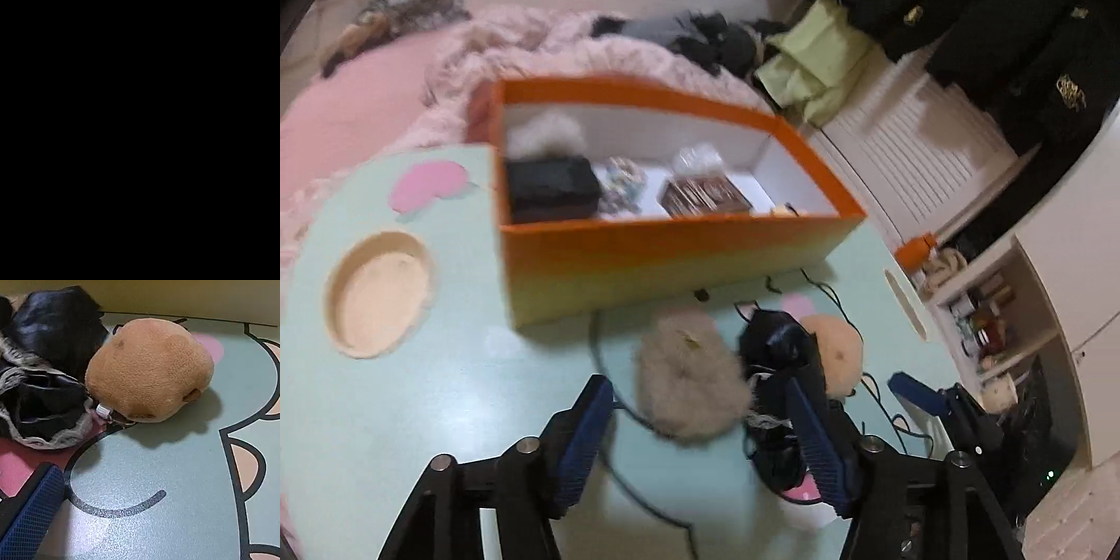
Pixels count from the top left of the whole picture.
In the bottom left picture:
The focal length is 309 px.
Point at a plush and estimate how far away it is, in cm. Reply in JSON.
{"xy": [150, 372], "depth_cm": 12.6}
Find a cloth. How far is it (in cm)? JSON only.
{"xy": [41, 366], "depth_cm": 12.3}
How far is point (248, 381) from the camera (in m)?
0.161
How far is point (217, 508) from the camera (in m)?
0.111
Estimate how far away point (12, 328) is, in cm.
13.1
